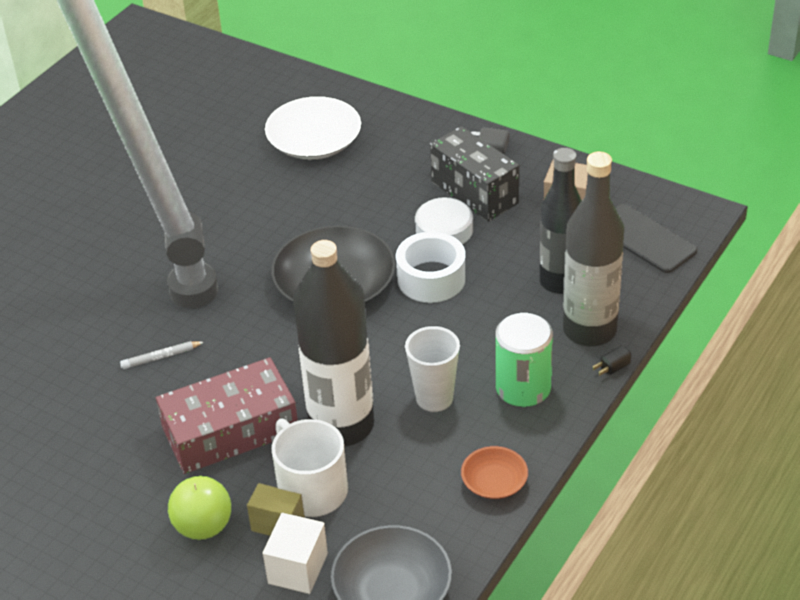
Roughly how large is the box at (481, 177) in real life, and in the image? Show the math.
Physical size ~ 16.0 cm
Opposite edges: (432, 143), (518, 203)
Size in pixels = sqrt((518 - 432)**2 + (203 - 143)**2) = 105 px
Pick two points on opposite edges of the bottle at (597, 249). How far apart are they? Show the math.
Physical size ~ 7.4 cm
Opposite edges: (566, 247), (622, 251)
Size in pixels = sqrt((622 - 566)**2 + (251 - 247)**2) = 56 px
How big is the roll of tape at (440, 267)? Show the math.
Physical size ~ 9.6 cm
Opposite edges: (397, 267), (464, 267)
Size in pixels = 464 - 397 = 67 px
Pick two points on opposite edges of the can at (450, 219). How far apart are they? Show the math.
Physical size ~ 8.5 cm
Opposite edges: (417, 211), (472, 225)
Size in pixels = sqrt((472 - 417)**2 + (225 - 211)**2) = 57 px
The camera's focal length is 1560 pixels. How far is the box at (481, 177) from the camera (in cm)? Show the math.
Depth = focal length * physical size / size in pixels = 1560 * 16.0 / 105 = 237.7 cm
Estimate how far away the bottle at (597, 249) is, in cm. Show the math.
Depth = focal length * physical size / size in pixels = 1560 * 7.4 / 56 = 206.1 cm
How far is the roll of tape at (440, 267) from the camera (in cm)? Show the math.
Depth = focal length * physical size / size in pixels = 1560 * 9.6 / 67 = 223.5 cm
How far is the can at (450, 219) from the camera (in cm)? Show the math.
Depth = focal length * physical size / size in pixels = 1560 * 8.5 / 57 = 232.6 cm
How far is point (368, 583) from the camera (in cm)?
189.0
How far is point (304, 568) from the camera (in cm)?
185.4
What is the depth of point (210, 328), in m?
2.23
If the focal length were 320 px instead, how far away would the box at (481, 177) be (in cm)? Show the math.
Depth = focal length * physical size / size in pixels = 320 * 16.0 / 105 = 48.8 cm
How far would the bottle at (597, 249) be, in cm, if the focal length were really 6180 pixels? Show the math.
Depth = focal length * physical size / size in pixels = 6180 * 7.4 / 56 = 816.6 cm
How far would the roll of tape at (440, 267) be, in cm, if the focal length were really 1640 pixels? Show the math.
Depth = focal length * physical size / size in pixels = 1640 * 9.6 / 67 = 235.0 cm
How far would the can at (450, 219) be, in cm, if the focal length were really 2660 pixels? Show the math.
Depth = focal length * physical size / size in pixels = 2660 * 8.5 / 57 = 396.7 cm
